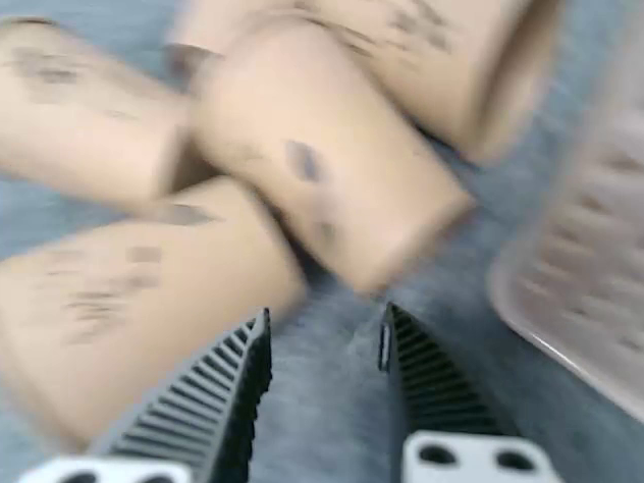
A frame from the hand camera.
Report the depth value at the cups seen at (321,191). Use millimeters.
=> 142
How far is the point at (504,259) from me, looking through this camera, in millimeters?
=> 174
distance camera the point at (140,240)
Use millimeters.
=> 133
Estimate the distance that separates the point at (504,259) and the cups seen at (321,191). Use millimeters.
=> 79
Distance of the point at (393,228) from the lens, in millimeters?
=> 133
Work out how far the point at (130,354) is from the camera's viewpoint. Use millimeters.
=> 123
depth of the point at (15,436)
Use millimeters.
=> 167
I need to know if the point at (312,285) is closer than 70mm to the camera. Return a boolean.
=> false
